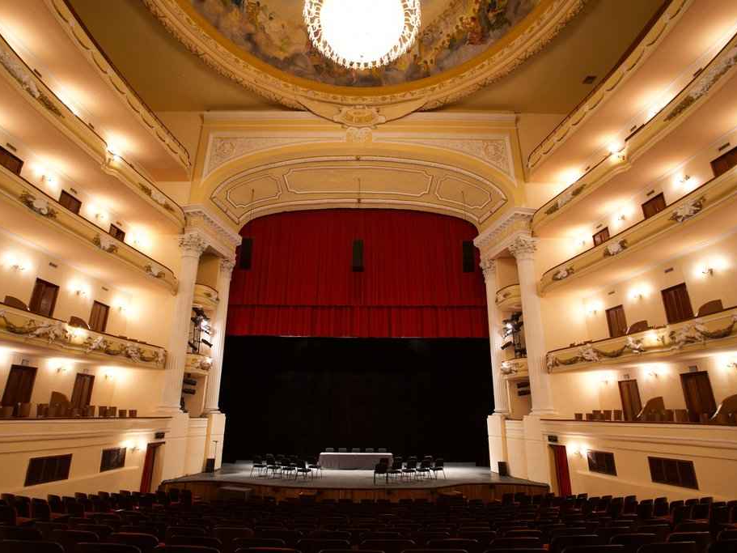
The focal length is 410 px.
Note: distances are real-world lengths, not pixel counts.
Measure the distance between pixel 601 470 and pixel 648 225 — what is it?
6.77 metres

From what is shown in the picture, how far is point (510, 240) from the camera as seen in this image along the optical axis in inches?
631

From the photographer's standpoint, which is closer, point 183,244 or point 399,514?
point 399,514

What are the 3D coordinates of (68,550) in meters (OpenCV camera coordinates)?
(-2.59, 2.37, 3.52)

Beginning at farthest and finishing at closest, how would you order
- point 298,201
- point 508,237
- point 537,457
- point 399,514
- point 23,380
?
point 298,201 > point 508,237 > point 537,457 > point 23,380 > point 399,514

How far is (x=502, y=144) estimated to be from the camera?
1707 centimetres

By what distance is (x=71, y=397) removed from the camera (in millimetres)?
12538

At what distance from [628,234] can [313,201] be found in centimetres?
1253

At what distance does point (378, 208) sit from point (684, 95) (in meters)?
11.9

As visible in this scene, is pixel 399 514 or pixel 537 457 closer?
pixel 399 514

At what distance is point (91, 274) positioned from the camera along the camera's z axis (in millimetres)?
13474

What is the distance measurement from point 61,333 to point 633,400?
16510 mm

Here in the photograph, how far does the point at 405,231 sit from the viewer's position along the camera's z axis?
19356 mm

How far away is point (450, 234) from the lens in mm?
19435

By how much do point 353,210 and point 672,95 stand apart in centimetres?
1234

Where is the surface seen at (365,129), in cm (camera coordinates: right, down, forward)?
(-14, -596, 1687)

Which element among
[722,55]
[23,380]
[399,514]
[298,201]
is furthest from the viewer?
[298,201]

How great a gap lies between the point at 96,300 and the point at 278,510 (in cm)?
1059

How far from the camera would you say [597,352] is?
12.4 m

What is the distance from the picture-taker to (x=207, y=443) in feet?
50.1

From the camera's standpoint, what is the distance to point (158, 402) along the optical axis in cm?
1349

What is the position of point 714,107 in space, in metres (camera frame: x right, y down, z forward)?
(8.19, -4.01, 10.01)

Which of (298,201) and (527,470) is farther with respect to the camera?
(298,201)
